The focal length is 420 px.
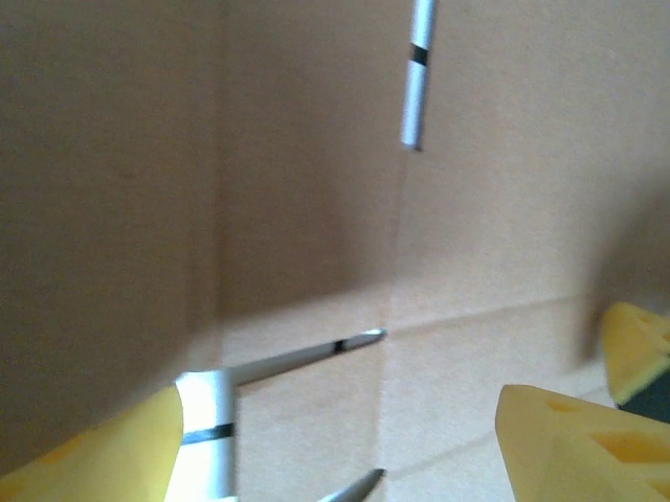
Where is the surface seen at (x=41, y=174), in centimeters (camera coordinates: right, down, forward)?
(-5.2, -1.4, 7.2)

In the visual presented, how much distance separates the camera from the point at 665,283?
223 millimetres

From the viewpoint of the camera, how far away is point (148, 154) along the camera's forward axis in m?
0.080

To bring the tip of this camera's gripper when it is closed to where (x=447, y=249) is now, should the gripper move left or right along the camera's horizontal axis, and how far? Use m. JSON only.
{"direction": "right", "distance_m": 0.034}

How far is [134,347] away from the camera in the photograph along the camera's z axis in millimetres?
86

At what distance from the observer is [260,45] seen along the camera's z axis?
0.284 ft

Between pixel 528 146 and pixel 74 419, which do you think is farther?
pixel 528 146

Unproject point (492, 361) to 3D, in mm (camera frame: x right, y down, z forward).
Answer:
(60, 40, 154)

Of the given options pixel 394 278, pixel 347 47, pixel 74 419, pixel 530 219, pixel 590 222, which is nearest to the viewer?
pixel 74 419

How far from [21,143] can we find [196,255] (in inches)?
1.42

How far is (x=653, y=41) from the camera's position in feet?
0.535

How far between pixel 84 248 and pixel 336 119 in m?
0.061

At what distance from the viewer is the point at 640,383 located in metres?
0.158

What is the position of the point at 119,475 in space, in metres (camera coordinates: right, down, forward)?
(-0.036, 0.037, 0.069)

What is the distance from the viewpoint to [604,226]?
0.578 ft

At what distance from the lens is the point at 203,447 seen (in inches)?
3.98

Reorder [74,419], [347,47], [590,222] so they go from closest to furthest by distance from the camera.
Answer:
[74,419]
[347,47]
[590,222]

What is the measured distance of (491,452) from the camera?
16.9 cm

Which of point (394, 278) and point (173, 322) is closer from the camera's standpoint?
point (173, 322)

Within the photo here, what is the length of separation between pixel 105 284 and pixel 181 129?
3.4cm

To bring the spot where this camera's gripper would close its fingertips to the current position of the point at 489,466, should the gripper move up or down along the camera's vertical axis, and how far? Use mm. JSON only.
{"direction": "down", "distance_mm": 55}

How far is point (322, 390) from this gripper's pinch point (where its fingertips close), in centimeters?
2.2

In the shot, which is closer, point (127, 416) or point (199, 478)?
point (127, 416)

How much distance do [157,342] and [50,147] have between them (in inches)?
1.69

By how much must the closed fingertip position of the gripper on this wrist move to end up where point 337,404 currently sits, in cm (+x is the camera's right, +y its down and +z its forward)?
(0.0, 0.9, 2.5)

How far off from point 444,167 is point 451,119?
0.045ft

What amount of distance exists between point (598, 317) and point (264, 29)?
0.622 feet
